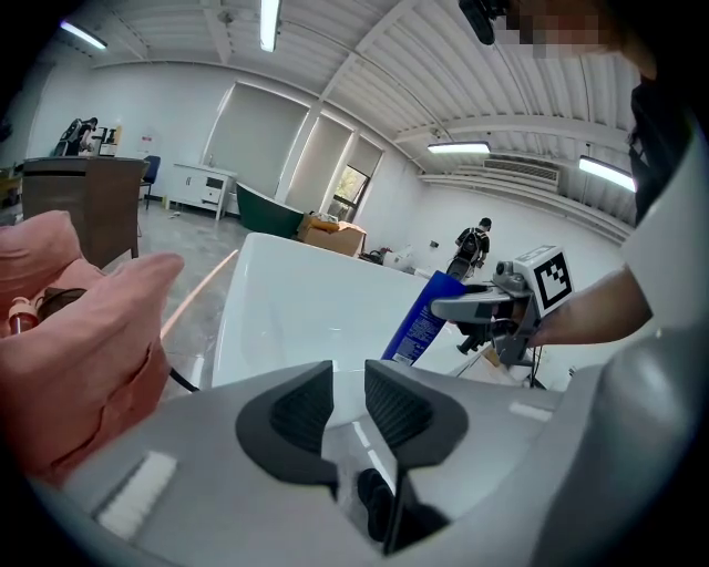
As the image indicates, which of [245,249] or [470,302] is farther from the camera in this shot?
[245,249]

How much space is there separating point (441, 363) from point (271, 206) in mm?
2870

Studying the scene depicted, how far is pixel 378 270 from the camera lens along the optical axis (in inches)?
42.17

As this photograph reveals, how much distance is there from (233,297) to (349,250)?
2.208 metres

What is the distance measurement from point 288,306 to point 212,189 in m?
2.721

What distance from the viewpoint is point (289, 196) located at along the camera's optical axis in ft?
10.245

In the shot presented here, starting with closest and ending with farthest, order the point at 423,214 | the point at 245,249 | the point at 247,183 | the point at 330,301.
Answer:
the point at 245,249, the point at 330,301, the point at 247,183, the point at 423,214

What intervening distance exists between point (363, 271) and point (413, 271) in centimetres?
344.7

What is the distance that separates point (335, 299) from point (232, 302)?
0.703 metres

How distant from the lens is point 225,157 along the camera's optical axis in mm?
2200

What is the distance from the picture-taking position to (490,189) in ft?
8.657

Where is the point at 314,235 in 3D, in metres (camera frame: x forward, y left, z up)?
(2.234, 0.498, 0.632)

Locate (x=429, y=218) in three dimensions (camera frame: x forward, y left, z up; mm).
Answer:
(3963, -2061, 1626)

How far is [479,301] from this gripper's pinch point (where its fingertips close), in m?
0.160

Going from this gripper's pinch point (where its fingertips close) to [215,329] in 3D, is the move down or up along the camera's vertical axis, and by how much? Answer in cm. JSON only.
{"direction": "down", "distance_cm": 22.0}

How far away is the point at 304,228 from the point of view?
2842 mm

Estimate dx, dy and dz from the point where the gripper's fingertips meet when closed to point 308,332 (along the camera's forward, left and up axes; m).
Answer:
(0.783, 0.240, -0.236)

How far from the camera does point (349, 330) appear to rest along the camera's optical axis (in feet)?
3.320

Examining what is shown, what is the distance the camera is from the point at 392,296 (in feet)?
3.845

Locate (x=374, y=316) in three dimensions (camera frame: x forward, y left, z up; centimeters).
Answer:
(109.6, -16.6, -23.7)

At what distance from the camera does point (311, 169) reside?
3024 mm

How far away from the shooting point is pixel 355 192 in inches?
147.72

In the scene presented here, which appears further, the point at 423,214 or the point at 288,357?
the point at 423,214

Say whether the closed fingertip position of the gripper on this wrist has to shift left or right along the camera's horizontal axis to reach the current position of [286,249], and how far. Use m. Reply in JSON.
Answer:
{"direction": "left", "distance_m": 0.304}

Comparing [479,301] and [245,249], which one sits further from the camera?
[245,249]

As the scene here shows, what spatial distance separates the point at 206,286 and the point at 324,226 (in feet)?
5.385

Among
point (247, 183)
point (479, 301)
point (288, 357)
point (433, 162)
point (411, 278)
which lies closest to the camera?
point (479, 301)
